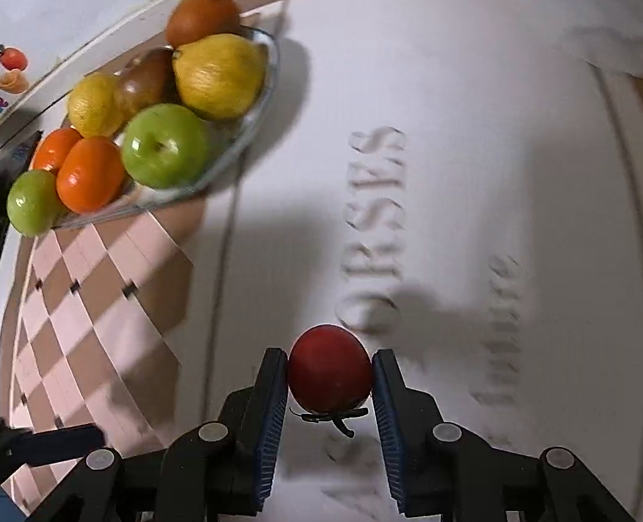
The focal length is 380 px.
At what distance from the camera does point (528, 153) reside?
0.162 m

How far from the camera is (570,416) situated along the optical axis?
0.401 ft

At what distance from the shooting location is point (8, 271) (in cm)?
35.1

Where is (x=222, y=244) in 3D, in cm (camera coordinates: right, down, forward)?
(-5.7, -0.9, 21.5)

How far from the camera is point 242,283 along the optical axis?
0.202 m

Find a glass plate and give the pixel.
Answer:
(232, 147)

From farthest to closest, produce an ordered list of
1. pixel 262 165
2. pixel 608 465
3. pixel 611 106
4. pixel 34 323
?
pixel 34 323 > pixel 262 165 > pixel 611 106 > pixel 608 465

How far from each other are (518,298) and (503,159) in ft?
0.225

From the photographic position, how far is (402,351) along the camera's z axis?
160 mm

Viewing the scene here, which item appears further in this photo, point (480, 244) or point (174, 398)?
point (174, 398)

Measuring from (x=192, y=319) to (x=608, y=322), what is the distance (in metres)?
0.213

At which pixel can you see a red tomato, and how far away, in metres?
(329, 376), 0.106 metres

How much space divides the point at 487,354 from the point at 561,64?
0.170 meters

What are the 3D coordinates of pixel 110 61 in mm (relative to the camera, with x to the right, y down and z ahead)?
(-274, -259, 388)

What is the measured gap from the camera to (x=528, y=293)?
0.145m

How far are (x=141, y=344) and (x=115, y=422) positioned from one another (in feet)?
0.200

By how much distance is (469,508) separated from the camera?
51 millimetres

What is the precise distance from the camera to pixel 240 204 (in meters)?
0.219

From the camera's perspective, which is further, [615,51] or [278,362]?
[615,51]

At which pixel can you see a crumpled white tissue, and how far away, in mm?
[595, 18], 154 mm
